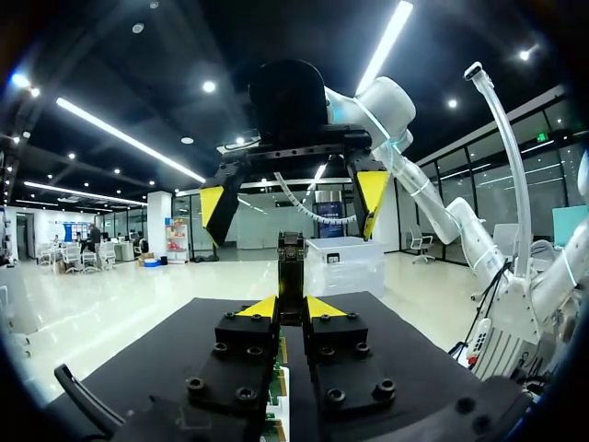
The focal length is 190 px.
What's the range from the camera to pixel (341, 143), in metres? 0.158 m
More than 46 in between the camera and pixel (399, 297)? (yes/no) yes
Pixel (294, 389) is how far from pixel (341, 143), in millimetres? 354 mm
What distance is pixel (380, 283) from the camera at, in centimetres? 233.5 cm
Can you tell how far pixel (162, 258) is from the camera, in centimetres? 483.9 cm
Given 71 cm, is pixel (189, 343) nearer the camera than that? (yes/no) yes
